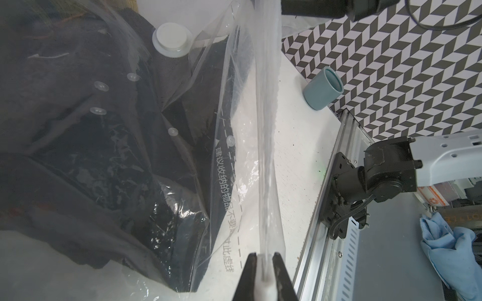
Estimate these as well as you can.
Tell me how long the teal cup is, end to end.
approximately 4.0 inches

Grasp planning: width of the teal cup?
approximately 2.9 inches

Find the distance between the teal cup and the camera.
approximately 16.3 inches

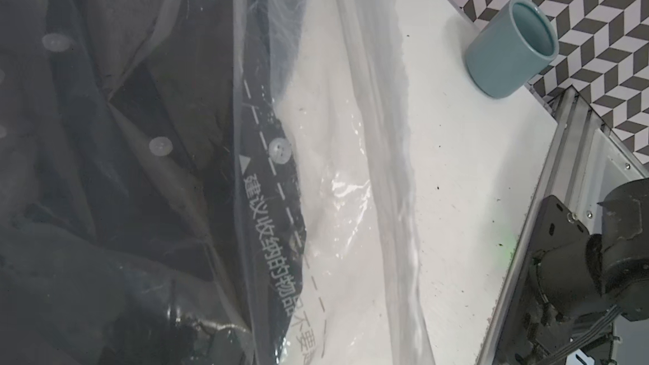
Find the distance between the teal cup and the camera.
approximately 15.5 inches

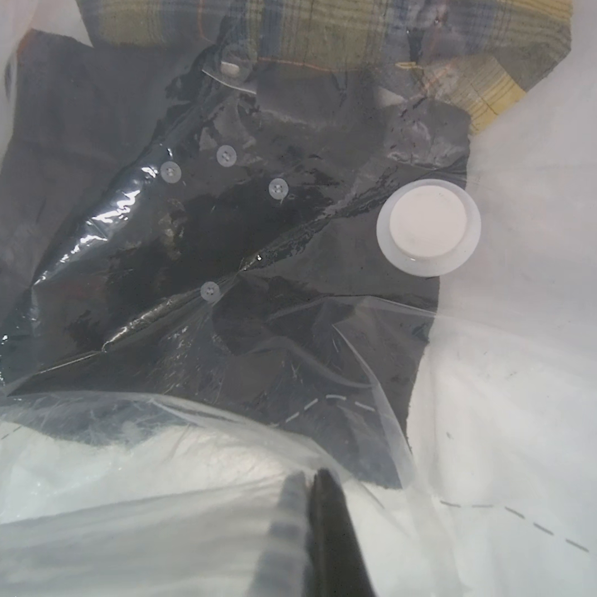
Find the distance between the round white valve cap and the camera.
approximately 7.9 inches

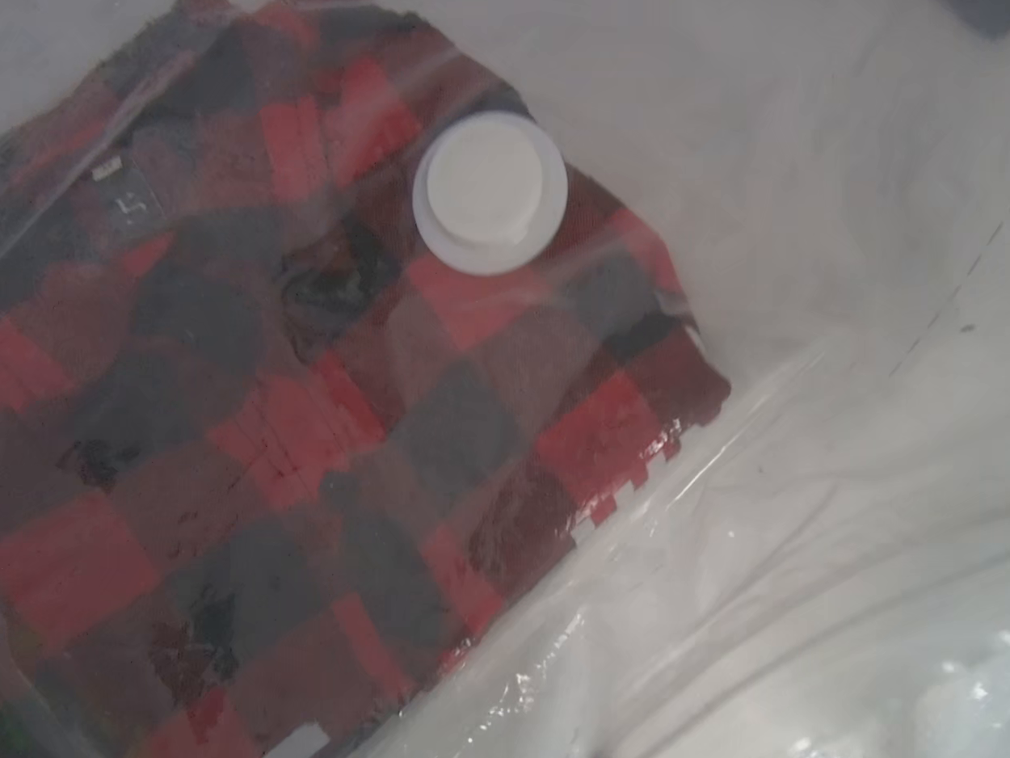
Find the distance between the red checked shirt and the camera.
approximately 6.9 inches

